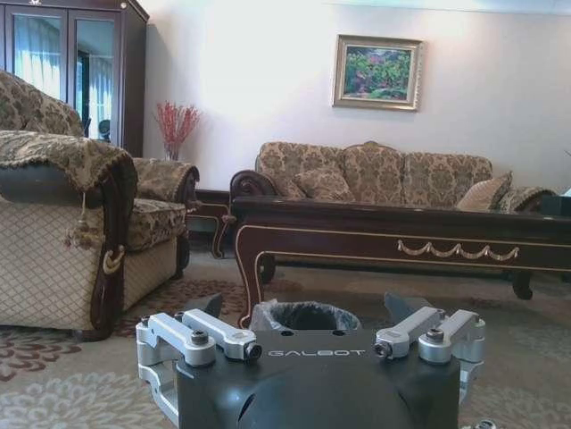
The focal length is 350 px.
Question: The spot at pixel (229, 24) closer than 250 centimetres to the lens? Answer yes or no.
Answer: No.

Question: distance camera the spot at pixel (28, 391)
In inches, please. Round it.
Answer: 35 inches.

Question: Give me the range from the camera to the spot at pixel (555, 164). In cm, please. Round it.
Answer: Roughly 333 centimetres.

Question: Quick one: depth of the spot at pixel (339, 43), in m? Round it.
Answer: It's about 3.27 metres away.

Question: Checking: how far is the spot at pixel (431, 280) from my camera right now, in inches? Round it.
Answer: Roughly 95 inches from the viewpoint.

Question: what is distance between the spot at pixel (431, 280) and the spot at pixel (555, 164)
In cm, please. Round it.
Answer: Looks like 205 centimetres.

